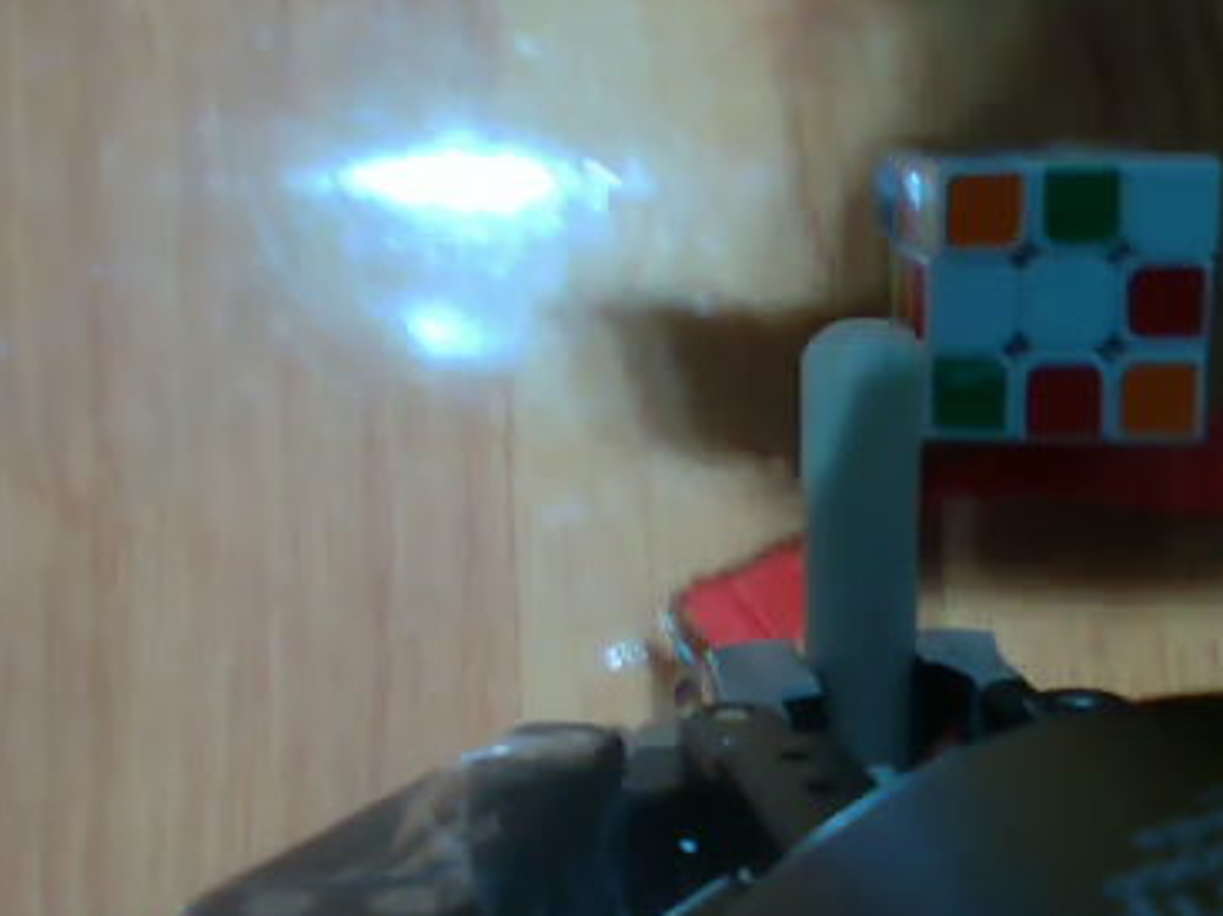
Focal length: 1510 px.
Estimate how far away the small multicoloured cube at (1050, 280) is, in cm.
29.8
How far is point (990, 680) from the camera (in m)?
0.158
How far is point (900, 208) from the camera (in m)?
0.330
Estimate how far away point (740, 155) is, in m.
0.351
